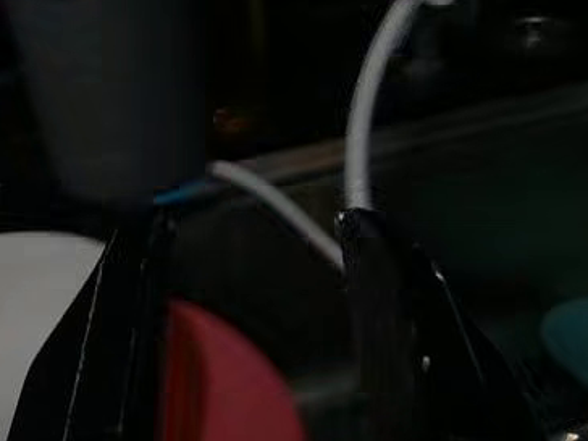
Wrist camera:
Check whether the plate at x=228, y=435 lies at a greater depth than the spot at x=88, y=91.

no

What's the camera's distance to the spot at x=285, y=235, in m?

Close to 0.453 m.

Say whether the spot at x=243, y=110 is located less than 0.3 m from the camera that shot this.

no

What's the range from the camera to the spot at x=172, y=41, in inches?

The camera is 14.2 in from the spot at x=172, y=41.

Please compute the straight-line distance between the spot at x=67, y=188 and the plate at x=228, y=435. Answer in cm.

Somewhere around 22.7 cm.

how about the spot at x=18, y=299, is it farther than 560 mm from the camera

no

